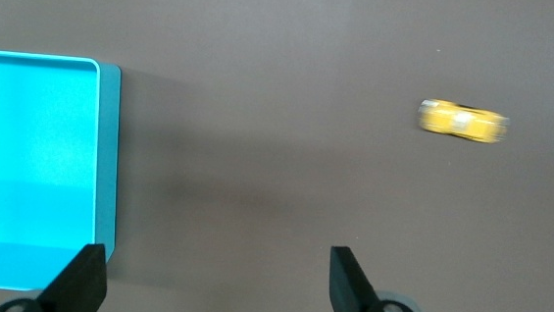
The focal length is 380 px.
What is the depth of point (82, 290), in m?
0.129
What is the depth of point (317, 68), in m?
0.567
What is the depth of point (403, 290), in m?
0.609
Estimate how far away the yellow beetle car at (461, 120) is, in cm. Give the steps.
Actual size ≈ 13.7 cm
Edge pixels: (419, 112), (506, 130)
Size in the image = √((506 − 419)² + (130 − 112)²) = 89 px
Depth = focal length × actual size ÷ size in the image = 380 × 13.7 ÷ 89 = 58.5 cm
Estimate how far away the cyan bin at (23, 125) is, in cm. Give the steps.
Actual size ≈ 33.5 cm
Edge pixels: (15, 289), (23, 53)
Size in the image = √((23 − 15)² + (289 − 53)²) = 236 px
Depth = focal length × actual size ÷ size in the image = 380 × 33.5 ÷ 236 = 53.9 cm
